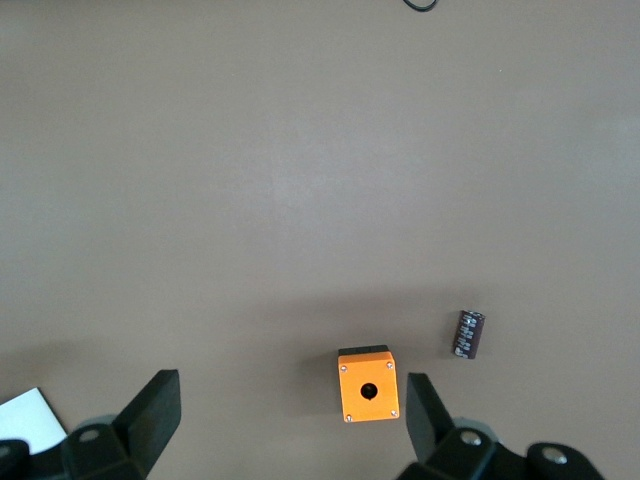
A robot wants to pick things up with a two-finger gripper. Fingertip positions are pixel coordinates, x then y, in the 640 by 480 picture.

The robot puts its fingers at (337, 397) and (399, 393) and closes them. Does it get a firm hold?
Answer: Yes

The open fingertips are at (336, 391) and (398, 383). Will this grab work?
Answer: Yes

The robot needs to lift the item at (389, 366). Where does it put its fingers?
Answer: [[334, 384], [400, 378]]

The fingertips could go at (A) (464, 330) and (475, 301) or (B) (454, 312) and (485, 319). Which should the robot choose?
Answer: B

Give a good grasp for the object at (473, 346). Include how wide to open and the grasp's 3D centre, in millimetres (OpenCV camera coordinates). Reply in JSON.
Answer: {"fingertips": [[449, 326], [483, 338]], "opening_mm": 51, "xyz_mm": [202, 128, 543]}

